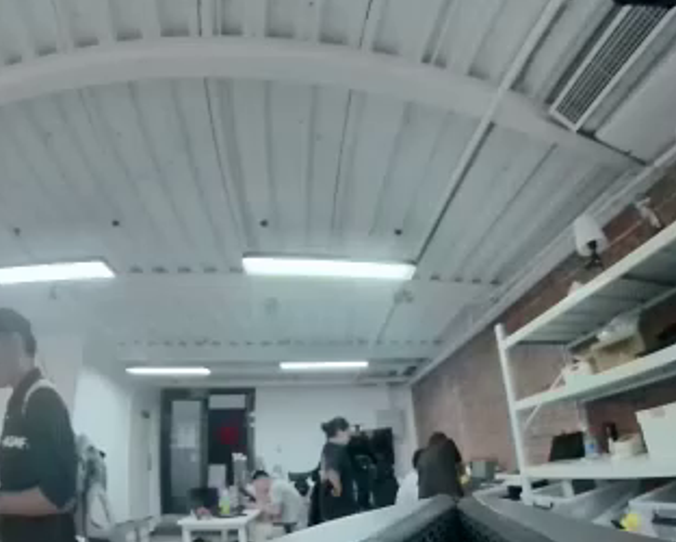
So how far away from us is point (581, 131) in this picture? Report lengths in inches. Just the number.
55.2
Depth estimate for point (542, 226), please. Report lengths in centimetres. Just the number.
245.5
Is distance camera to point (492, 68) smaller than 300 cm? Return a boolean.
true
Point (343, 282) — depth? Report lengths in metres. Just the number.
3.291
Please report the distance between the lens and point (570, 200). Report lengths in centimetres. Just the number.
213.9
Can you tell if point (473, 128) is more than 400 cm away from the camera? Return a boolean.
false
